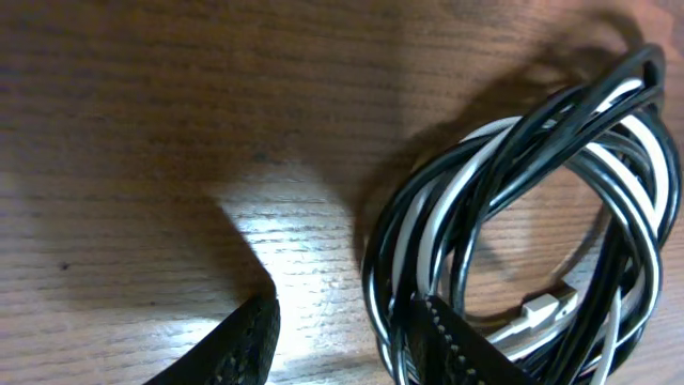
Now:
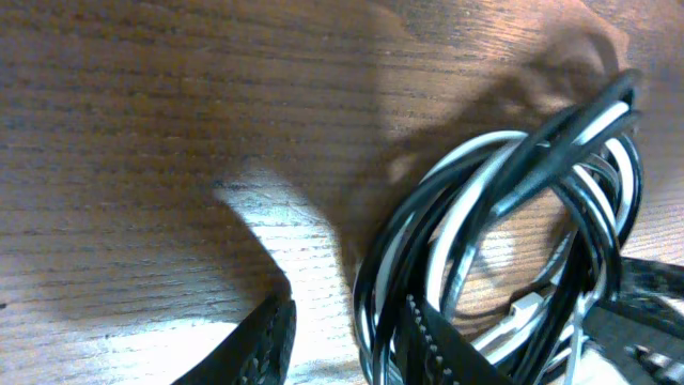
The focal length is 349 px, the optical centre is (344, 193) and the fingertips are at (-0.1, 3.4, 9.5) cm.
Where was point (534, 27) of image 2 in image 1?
[574, 7]
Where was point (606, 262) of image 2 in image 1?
[643, 253]
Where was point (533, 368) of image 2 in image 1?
[564, 372]
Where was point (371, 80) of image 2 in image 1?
[409, 59]
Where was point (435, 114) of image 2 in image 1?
[471, 96]
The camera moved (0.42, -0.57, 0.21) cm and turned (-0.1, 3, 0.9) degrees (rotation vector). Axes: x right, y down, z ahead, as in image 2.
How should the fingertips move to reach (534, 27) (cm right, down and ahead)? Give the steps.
Match in image 1: (574, 7)
Lens distortion: small
Without the rotation = (574, 7) rotated by (0.1, -3, -0.9) degrees = (546, 9)
Shift in y = 9 − 27 = -18 px
Pixels from centre = 9 − 193 = -184 px
Depth = (focal length × move down − pixels from centre × move ahead) / shift = (349 × (-0.57) − (-184) × 0.21) / (-18) = (-198.93 − (-38.64)) / (-18) = -160.29 / (-18) = 8.9 cm
Right of the camera = (x − centre x) × depth / focal length = (534 − 344) × 8.9 / 349 = 4.8 cm
Down from the camera = (y − centre y) × depth / focal length = (27 − 193) × 8.9 / 349 = -4.2 cm
Offset = (right, down, depth) − fingertips = (4.8, -4.2, 8.9) − (-0.1, 3.4, 9.5) = (4.9, -7.6, -0.6) cm
If I closed now, would that point be between the fingertips? no
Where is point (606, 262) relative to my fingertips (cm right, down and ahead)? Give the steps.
Match in image 1: (643, 253)
Lens distortion: small
Without the rotation = (643, 253) rotated by (0.1, -3, -0.9) degrees = (613, 246)
Shift in y = 246 − 262 = -16 px
Pixels from centre = 246 − 193 = 53 px
Depth = (focal length × move down − pixels from centre × move ahead) / shift = (349 × (-0.57) − 53 × 0.21) / (-16) = (-198.93 − 11.13) / (-16) = -210.06 / (-16) = 13.1 cm
Right of the camera ≈ 10.0 cm
Down from the camera ≈ 2.7 cm
Offset = (right, down, depth) − fingertips = (10.0, 2.7, 13.1) − (-0.1, 3.4, 9.5) = (10.1, -0.7, 3.6) cm
If I closed now, would that point be between the fingertips? no
